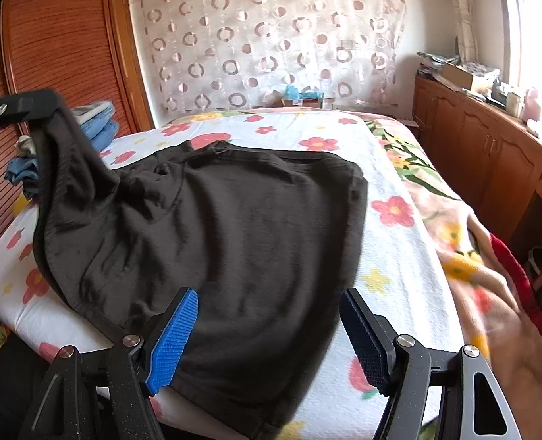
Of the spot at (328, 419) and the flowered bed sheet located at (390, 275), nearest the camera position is the spot at (328, 419).
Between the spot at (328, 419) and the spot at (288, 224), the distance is 15 cm.
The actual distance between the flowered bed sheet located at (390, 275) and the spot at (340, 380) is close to 8 cm.
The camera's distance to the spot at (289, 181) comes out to 25 cm.
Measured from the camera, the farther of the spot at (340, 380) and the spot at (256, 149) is the spot at (256, 149).
